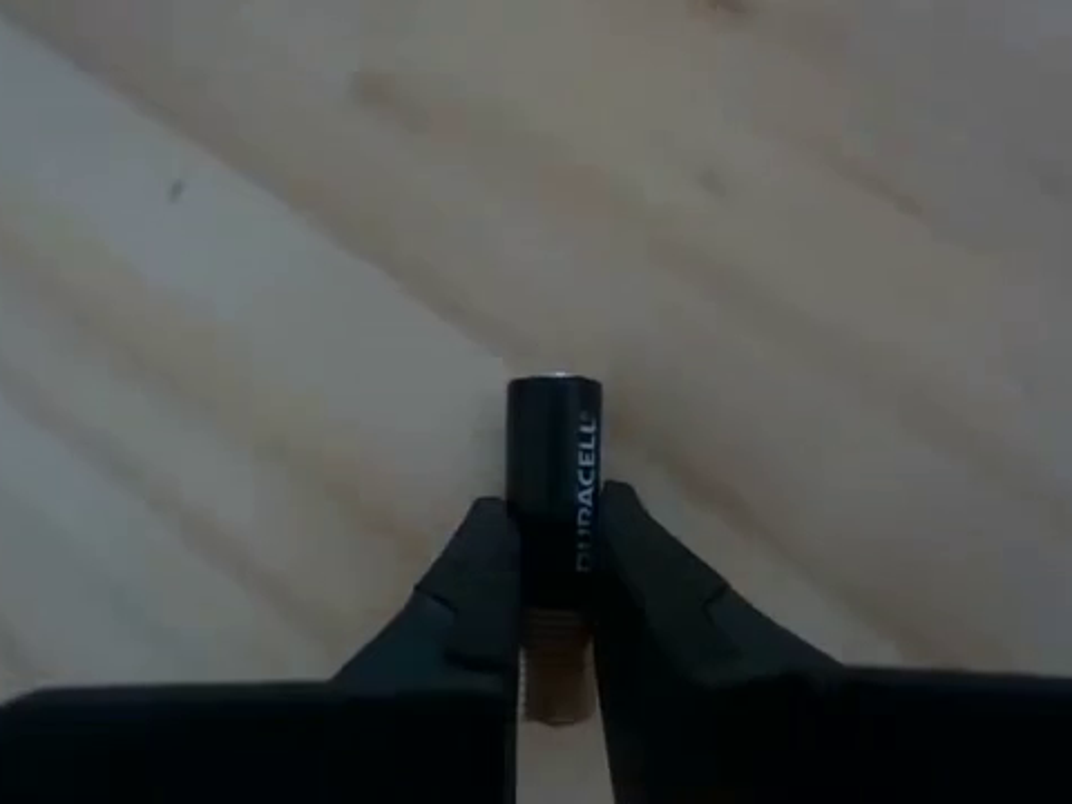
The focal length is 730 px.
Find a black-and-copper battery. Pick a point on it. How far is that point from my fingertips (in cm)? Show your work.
Where the fingertips would meet: at (543, 529), depth ≈ 10.9 cm
Black-and-copper battery: at (552, 400), depth ≈ 9.3 cm
Ahead = object depth - fingertip depth = 9.3 - 10.9 = -1.6 cm
Right of the fingertips ≈ 0.0 cm
Down from the fingertips ≈ -1.9 cm
Total distance = √(ahead² + right² + down²) = √((-1.6)² + 0.0² + (-1.9)²) = 2.5 cm
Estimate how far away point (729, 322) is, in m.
0.104
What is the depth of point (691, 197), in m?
0.106
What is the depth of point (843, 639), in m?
0.100
